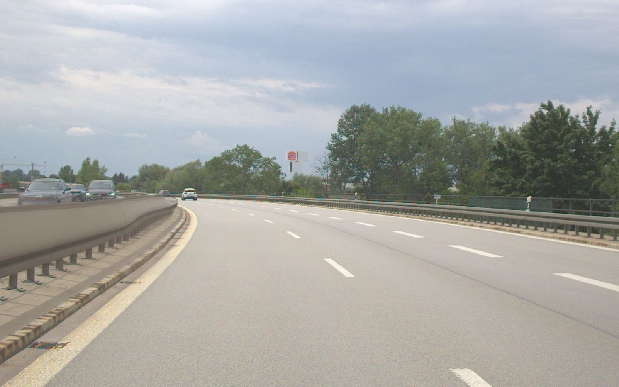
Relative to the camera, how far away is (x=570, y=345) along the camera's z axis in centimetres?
1258

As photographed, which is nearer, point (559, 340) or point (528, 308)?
point (559, 340)

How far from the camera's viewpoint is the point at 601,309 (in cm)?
1612

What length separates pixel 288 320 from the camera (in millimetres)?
14839

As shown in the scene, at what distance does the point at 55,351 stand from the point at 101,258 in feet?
38.8

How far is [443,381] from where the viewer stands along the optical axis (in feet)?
33.3

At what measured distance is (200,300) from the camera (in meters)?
17.5

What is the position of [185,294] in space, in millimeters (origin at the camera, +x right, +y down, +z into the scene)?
(-1713, 1392, 18282)

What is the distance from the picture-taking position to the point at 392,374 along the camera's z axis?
10580 millimetres

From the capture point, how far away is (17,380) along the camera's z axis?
10186 millimetres

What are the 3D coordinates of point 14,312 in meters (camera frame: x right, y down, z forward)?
(-3.10, 1.25, 13.88)

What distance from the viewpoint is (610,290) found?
1910cm

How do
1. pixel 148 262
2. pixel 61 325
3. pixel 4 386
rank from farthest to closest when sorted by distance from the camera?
pixel 148 262 > pixel 61 325 > pixel 4 386

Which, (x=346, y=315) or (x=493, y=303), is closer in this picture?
(x=346, y=315)

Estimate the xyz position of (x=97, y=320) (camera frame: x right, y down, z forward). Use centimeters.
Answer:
(-237, 140, 1469)

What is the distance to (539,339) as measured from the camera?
13.1 m

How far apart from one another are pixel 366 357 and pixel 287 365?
92cm

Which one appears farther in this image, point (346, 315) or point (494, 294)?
point (494, 294)

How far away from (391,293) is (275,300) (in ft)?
6.50

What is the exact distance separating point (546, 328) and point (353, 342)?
253cm

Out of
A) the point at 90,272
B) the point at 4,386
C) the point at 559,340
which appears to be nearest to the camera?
the point at 4,386

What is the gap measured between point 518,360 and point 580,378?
100 centimetres

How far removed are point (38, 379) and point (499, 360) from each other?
155 inches
